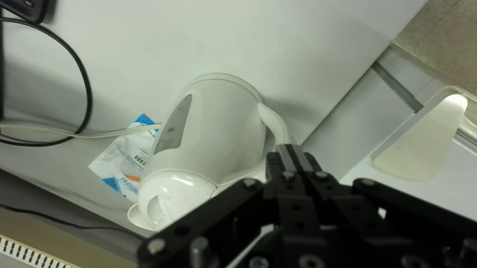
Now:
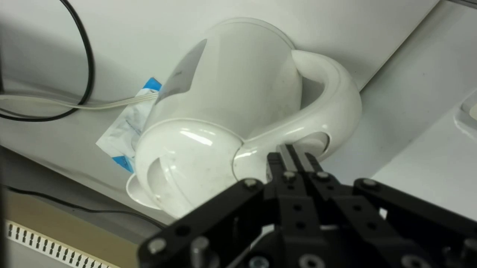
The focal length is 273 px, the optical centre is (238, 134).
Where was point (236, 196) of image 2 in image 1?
on the gripper
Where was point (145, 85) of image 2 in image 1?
[136, 120]
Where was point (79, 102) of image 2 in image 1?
[75, 131]
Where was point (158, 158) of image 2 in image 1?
[156, 196]
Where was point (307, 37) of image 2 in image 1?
[271, 89]
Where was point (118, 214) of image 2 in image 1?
[106, 230]
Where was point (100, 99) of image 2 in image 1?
[95, 129]
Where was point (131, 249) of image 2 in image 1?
[118, 262]
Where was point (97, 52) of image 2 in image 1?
[96, 90]
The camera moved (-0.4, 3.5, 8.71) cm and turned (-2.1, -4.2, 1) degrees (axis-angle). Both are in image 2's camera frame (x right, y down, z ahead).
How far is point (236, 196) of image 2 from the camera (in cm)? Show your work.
Match in image 1: it moves with the camera, so can't triangulate
Depth by eye: about 11.3 cm
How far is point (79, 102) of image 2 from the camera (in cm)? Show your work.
Match in image 1: (75, 131)
Lens distortion: small
Without the rotation = (75, 131) rotated by (2.1, 4.2, -1) degrees = (101, 124)
Parallax in x = 101 - 79 = 22 px
Pixels from centre = 101 - 238 = -137 px
Depth = (focal length * move right - pixels from centre * move ahead) / parallax = (273 * (-0.4) - (-137) * 8.71) / 22 = (-109.2 - (-1193.27)) / 22 = 1084.07 / 22 = 49.3 cm
